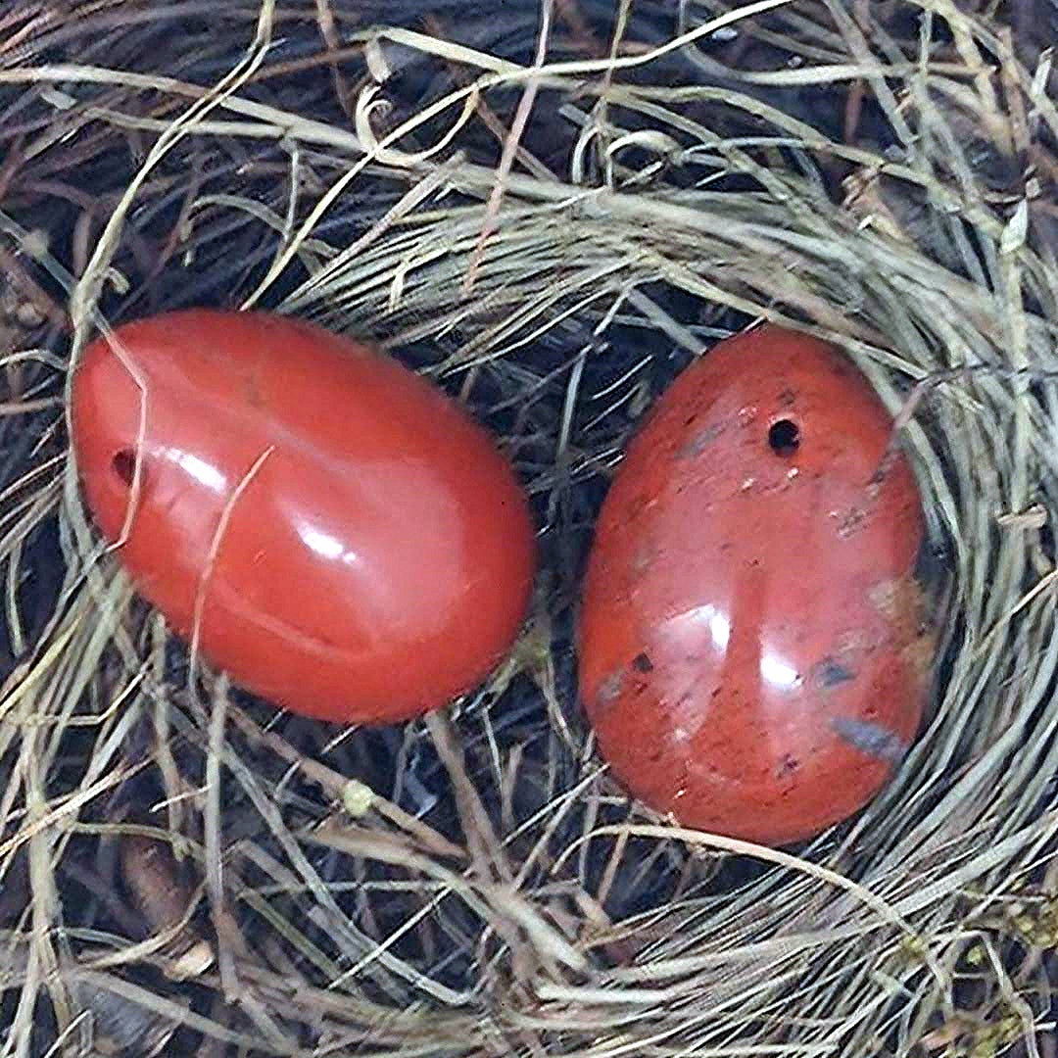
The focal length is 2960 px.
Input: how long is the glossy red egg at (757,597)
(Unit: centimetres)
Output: 4 centimeters
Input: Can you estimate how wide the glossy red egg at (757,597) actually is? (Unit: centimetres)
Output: 3 centimeters
